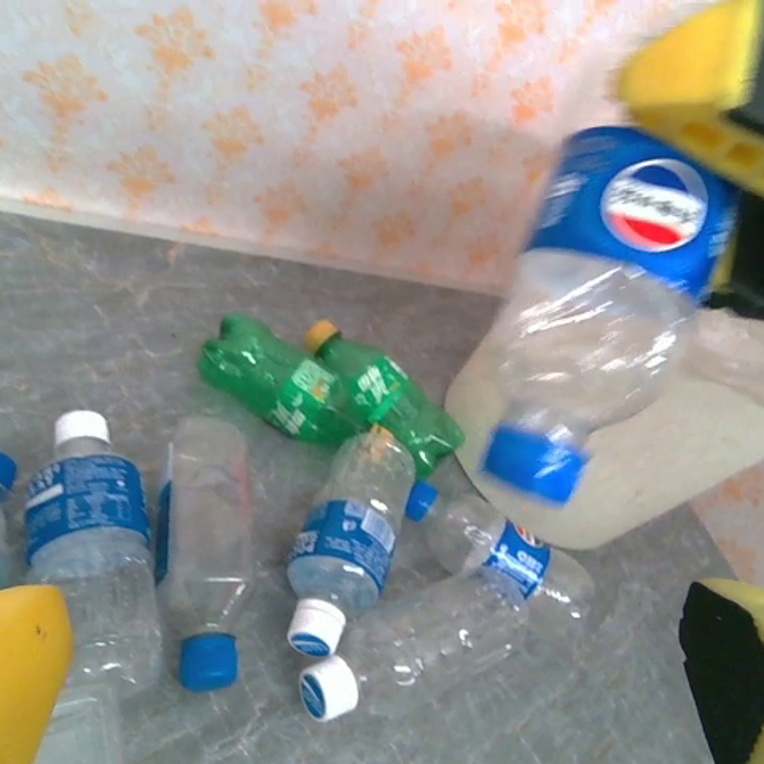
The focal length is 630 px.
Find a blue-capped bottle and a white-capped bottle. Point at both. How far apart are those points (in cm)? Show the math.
Blue-capped bottle: at (634, 229), depth ≈ 17.6 cm
White-capped bottle: at (341, 557), depth ≈ 38.3 cm
Difference in the image plane ≈ 17.5 cm
Depth difference = 38.3 - 17.6 = 20.7 cm
Straight-line distance = sqrt(difference in the image plane^2 + depth difference^2) = sqrt(17.5^2 + 20.7^2) = 27.1 cm
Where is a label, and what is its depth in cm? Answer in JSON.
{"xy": [81, 492], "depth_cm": 33.1}
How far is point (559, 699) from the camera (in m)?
0.464
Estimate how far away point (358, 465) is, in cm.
44.9
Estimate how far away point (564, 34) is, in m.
0.600
